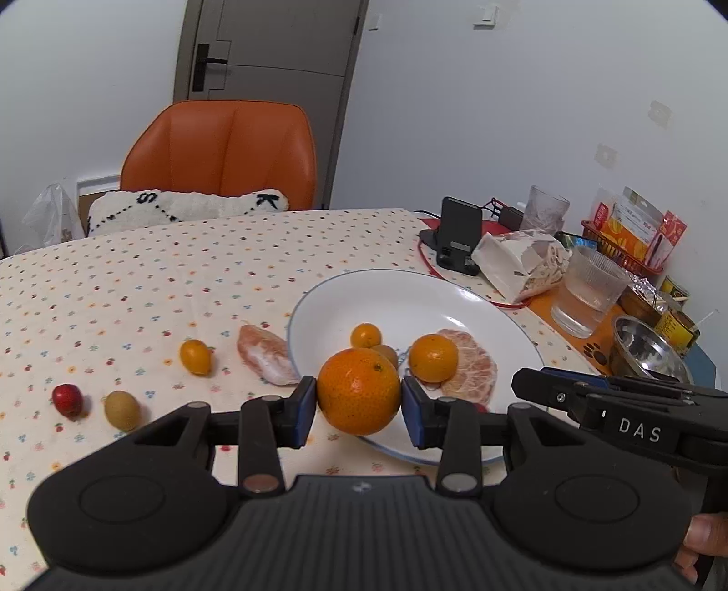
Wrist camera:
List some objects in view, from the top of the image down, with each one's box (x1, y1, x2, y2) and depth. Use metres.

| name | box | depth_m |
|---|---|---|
| orange leather chair | [120, 100, 316, 210] | 0.690 |
| clear drinking glass | [520, 186, 570, 235] | 0.495 |
| snack packet | [600, 187, 663, 262] | 0.564 |
| white paper bag | [472, 230, 570, 303] | 0.372 |
| clear drinking glass | [551, 246, 628, 338] | 0.342 |
| white plate | [287, 269, 543, 464] | 0.319 |
| metal bowl | [609, 316, 693, 384] | 0.327 |
| snack packet | [237, 324, 299, 386] | 0.235 |
| peeled citrus segment | [438, 329, 497, 405] | 0.245 |

